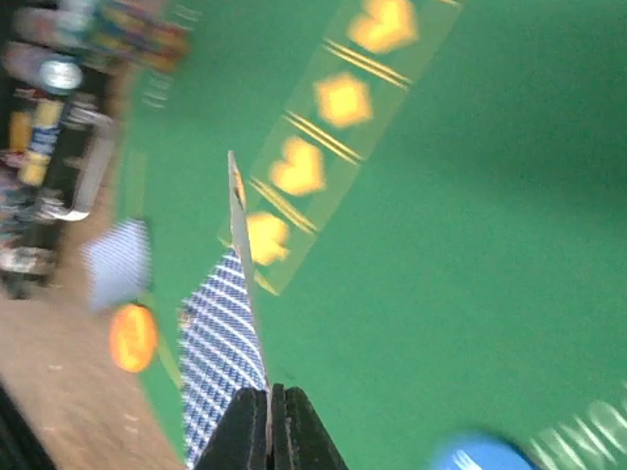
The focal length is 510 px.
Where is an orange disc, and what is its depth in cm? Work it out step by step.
Pixel: (131, 329)
Opposite edges: (133, 304), (133, 372)
Span in pixels = 372 - 304 = 68 px
Physical span ≈ 5.0 cm
Distance from the camera = focal length * physical span / span in pixels = 510 * 5.0 / 68 = 37.5 cm
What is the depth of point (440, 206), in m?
0.232
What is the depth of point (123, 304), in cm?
41.0
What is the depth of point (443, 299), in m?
0.224
